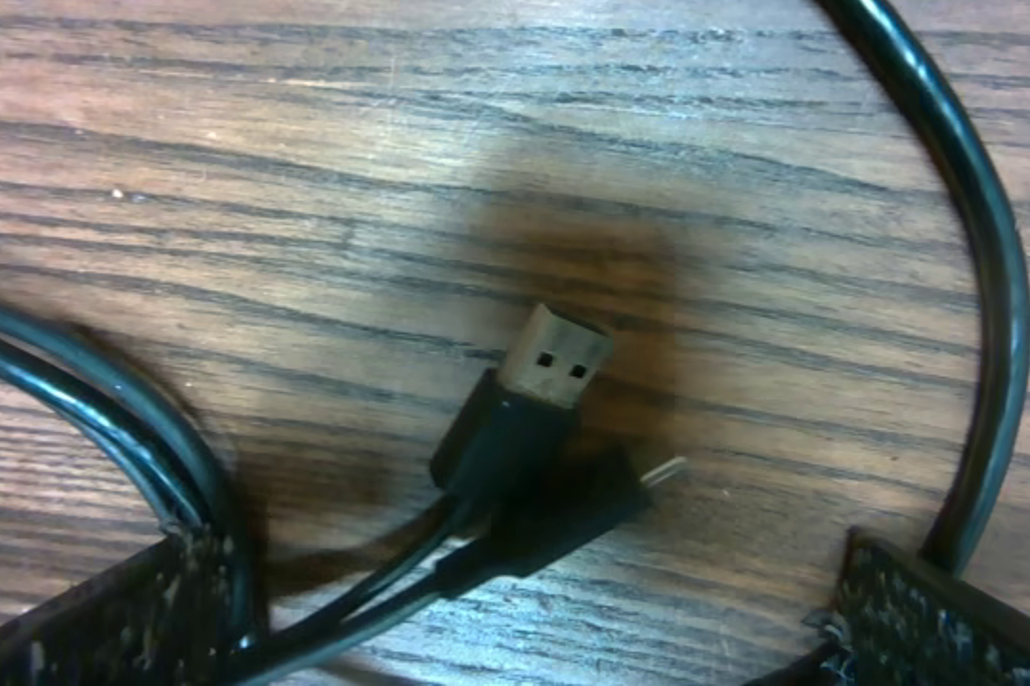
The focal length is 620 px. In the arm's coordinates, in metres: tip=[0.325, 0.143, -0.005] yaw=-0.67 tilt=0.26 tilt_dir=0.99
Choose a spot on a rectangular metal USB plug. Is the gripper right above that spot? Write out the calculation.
Rectangular metal USB plug: pixel (551, 362)
Spot straight below the gripper: (545, 566)
Error right in the image ≈ 0.001 m
Error up in the image ≈ 0.033 m
Image right, in the arm's axes = (cos(yaw), sin(yaw)) = (cos(-0.67), sin(-0.67)) = (0.784, -0.621)
Image up, in the arm's axes = (-sin(yaw), cos(yaw)) = (0.621, 0.784)
Move = error right * image right + error up * image up = 0.001 * (0.784, -0.621) + 0.033 * (0.621, 0.784) = (0.021, 0.025) m
Target = tip + move = (0.325, 0.143) + (0.021, 0.025) = (0.346, 0.168) m
Length of the move = sqrt(0.021^2 + 0.025^2) = 0.033 m
Lined up (within 0.02 m)? 0.033 >= 0.02, so no
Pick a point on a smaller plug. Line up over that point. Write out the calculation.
Smaller plug: pixel (652, 474)
Spot straight below the gripper: (545, 566)
Error right in the image ≈ 0.017 m
Error up in the image ≈ 0.014 m
Image right, in the arm's axes = (cos(yaw), sin(yaw)) = (cos(-0.67), sin(-0.67)) = (0.784, -0.621)
Image up, in the arm's axes = (-sin(yaw), cos(yaw)) = (0.621, 0.784)
Move = error right * image right + error up * image up = 0.017 * (0.784, -0.621) + 0.014 * (0.621, 0.784) = (0.022, 0.000) m
Target = tip + move = (0.325, 0.143) + (0.022, 0.000) = (0.347, 0.143) m
Length of the move = sqrt(0.022^2 + 0.000^2) = 0.022 m
Lined up before moving (within 0.02 m)? 0.022 >= 0.02, so no
